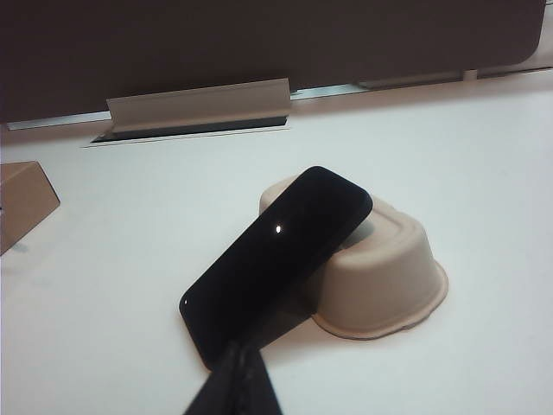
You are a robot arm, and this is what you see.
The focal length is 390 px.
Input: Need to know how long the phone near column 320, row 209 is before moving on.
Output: 16.5 centimetres, roughly.
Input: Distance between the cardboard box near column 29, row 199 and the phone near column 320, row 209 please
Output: Somewhere around 39.5 centimetres.
